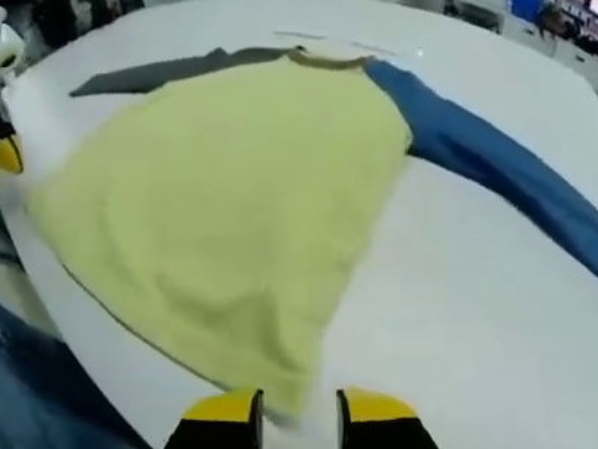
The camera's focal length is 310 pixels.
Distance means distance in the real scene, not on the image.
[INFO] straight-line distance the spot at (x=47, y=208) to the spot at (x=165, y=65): 35.4cm
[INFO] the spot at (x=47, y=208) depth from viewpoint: 24.6cm
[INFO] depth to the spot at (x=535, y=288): 16.7cm
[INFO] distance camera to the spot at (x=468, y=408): 12.4cm
